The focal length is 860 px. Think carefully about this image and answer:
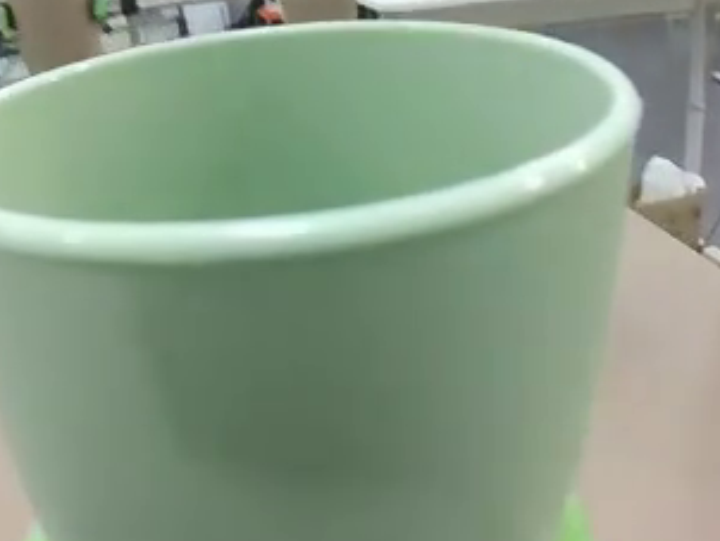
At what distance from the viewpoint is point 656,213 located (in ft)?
7.784

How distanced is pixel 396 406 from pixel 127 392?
0.069ft

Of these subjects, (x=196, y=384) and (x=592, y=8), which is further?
(x=592, y=8)

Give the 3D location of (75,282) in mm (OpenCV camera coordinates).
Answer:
(-21, 1, 59)

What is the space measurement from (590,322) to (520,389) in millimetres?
11

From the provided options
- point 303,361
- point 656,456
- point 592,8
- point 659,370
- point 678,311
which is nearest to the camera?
point 303,361

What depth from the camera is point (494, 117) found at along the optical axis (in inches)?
4.29

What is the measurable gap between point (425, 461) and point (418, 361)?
0.011 metres

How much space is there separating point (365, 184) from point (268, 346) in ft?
0.212

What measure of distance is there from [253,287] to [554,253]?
0.081ft

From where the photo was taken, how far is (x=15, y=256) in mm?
60

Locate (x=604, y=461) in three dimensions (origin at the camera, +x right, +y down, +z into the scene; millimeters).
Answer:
(127, 98, 421)

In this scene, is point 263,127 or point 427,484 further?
point 263,127

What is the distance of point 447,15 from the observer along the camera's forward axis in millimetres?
1763

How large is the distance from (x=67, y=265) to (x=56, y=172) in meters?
0.049

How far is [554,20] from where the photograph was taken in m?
1.882

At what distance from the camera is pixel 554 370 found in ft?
0.245

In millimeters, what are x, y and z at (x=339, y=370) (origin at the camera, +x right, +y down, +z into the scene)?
(-1, 7, 63)

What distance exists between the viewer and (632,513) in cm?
38.5

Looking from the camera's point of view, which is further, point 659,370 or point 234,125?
point 659,370

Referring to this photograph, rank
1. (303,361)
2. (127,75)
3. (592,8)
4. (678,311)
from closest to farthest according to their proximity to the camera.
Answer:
1. (303,361)
2. (127,75)
3. (678,311)
4. (592,8)

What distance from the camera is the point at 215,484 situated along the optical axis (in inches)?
2.68

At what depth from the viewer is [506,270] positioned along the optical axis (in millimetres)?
64
